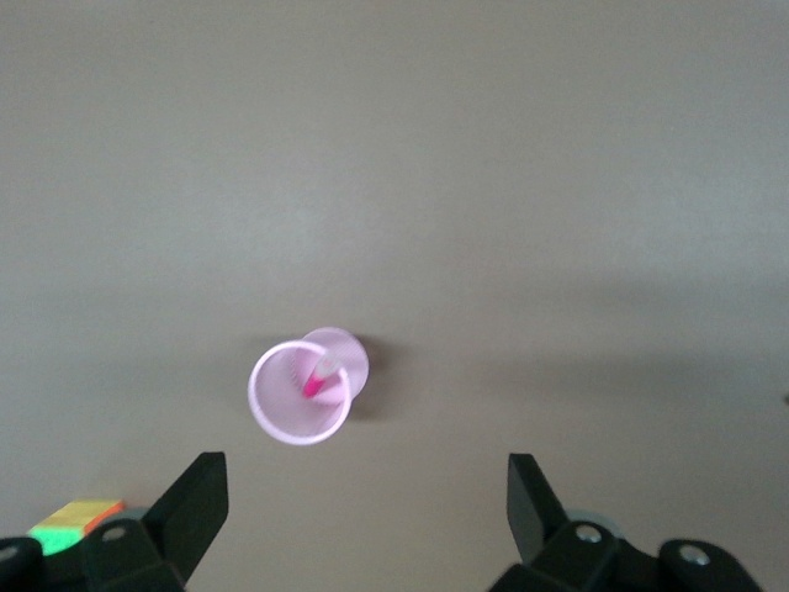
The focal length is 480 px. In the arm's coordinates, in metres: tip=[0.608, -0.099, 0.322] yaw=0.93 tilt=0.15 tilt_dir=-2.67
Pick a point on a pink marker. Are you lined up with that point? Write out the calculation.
Pink marker: at (318, 381)
Spot straight below the gripper: (432, 355)
Gap right in the image ≈ -0.115 m
Gap up in the image ≈ -0.025 m
Image right, in the arm's axes = (cos(yaw), sin(yaw)) = (cos(0.93), sin(0.93)) = (0.598, 0.802)
Image up, in the arm's axes = (-sin(yaw), cos(yaw)) = (-0.802, 0.598)
Move = gap right × image right + gap up × image up = -0.115 × (0.598, 0.802) + (-0.025) × (-0.802, 0.598) = (-0.049, -0.107) m
New position = tip + move = (0.608, -0.099) + (-0.049, -0.107) = (0.559, -0.206) m
Distance to move = √((-0.049)² + (-0.107)²) = 0.118 m
Lined up (within 0.02 m)? 0.118 ≥ 0.02, so no
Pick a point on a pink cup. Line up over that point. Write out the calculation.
Pink cup: at (300, 419)
Spot straight below the gripper: (432, 355)
Gap right in the image ≈ -0.123 m
Gap up in the image ≈ -0.054 m
Image right, in the arm's axes = (cos(yaw), sin(yaw)) = (cos(0.93), sin(0.93)) = (0.598, 0.802)
Image up, in the arm's axes = (-sin(yaw), cos(yaw)) = (-0.802, 0.598)
Move = gap right × image right + gap up × image up = -0.123 × (0.598, 0.802) + (-0.054) × (-0.802, 0.598) = (-0.030, -0.131) m
New position = tip + move = (0.608, -0.099) + (-0.030, -0.131) = (0.578, -0.230) m
Distance to move = √((-0.030)² + (-0.131)²) = 0.134 m
Lined up to begin with (within 0.02 m)? 0.134 ≥ 0.02, so no
